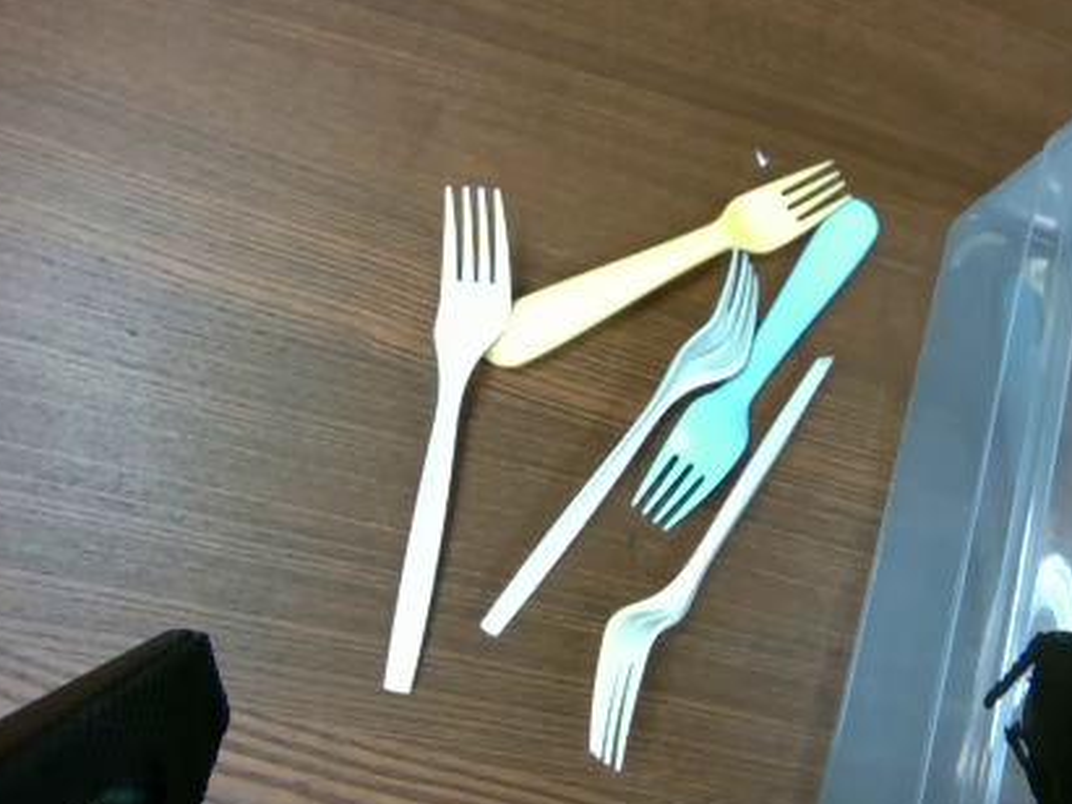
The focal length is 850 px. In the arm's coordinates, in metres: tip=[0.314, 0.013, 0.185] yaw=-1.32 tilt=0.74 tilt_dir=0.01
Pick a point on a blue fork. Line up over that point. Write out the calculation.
Blue fork: at (705, 447)
Spot straight below the gripper: (495, 621)
Gap right in the image: about 0.072 m
Gap up in the image: about 0.060 m
Image right, in the arm's axes = (cos(yaw), sin(yaw)) = (cos(-1.32), sin(-1.32)) = (0.248, -0.969)
Image up, in the arm's axes = (-sin(yaw), cos(yaw)) = (0.969, 0.248)
Move = gap right * image right + gap up * image up = 0.072 * (0.248, -0.969) + 0.060 * (0.969, 0.248) = (0.076, -0.055) m
Goal = tip + move = (0.314, 0.013) + (0.076, -0.055) = (0.390, -0.042) m
Distance to move = sqrt(0.076^2 + (-0.055)^2) = 0.094 m
Already lined up (within 0.02 m)? 0.094 >= 0.02, so no
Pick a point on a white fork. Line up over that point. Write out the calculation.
White fork: at (473, 317)
Spot straight below the gripper: (495, 621)
Gap right in the image: about -0.012 m
Gap up in the image: about 0.102 m
Image right, in the arm's axes = (cos(yaw), sin(yaw)) = (cos(-1.32), sin(-1.32)) = (0.248, -0.969)
Image up, in the arm's axes = (-sin(yaw), cos(yaw)) = (0.969, 0.248)
Move = gap right * image right + gap up * image up = -0.012 * (0.248, -0.969) + 0.102 * (0.969, 0.248) = (0.096, 0.037) m
Goal = tip + move = (0.314, 0.013) + (0.096, 0.037) = (0.410, 0.050) m
Distance to move = sqrt(0.096^2 + 0.037^2) = 0.103 m
Already lined up (within 0.02 m)? 0.103 >= 0.02, so no
